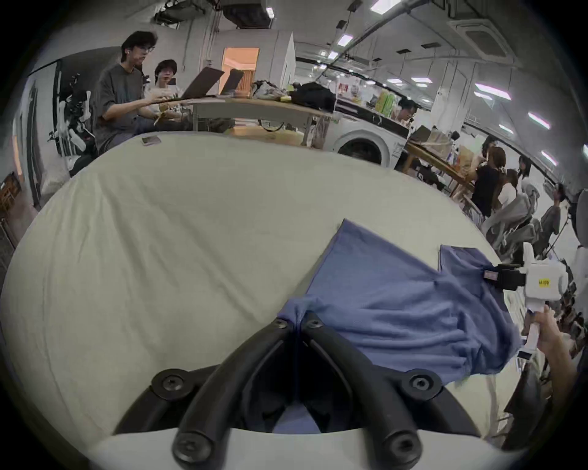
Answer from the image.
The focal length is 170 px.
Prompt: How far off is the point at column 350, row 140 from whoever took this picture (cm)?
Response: 101.9 cm

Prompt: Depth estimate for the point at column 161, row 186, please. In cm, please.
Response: 30.3 cm

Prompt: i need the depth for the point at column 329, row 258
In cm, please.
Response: 25.0 cm

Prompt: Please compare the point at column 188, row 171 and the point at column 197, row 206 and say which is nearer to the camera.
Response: The point at column 197, row 206

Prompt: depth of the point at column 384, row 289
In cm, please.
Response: 20.8 cm

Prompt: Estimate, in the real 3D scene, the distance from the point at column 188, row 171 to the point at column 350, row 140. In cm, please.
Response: 102.9 cm

